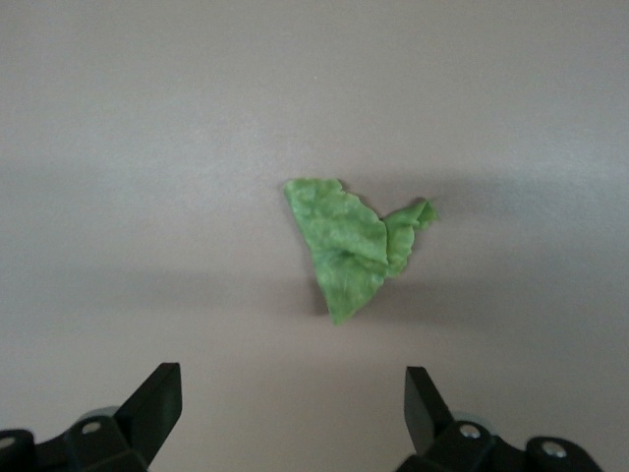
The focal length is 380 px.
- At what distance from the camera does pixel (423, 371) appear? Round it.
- Around 0.14 metres.
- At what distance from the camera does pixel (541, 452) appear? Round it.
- Around 0.09 metres.
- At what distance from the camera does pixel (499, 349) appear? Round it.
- Around 0.32 metres.
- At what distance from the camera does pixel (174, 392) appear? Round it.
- Around 0.15 metres.
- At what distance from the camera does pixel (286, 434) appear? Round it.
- Around 0.34 metres.
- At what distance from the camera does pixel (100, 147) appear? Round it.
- Around 0.30 metres.
